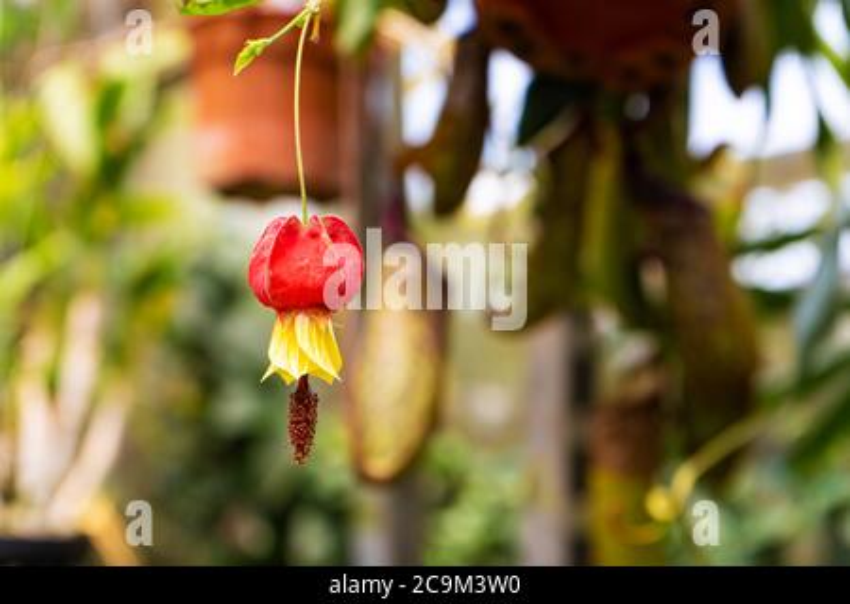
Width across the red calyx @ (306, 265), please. roughly 1 inch
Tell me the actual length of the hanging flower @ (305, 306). roughly 2 inches
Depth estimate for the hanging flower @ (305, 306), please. roughly 16 inches
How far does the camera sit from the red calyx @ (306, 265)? roughly 16 inches
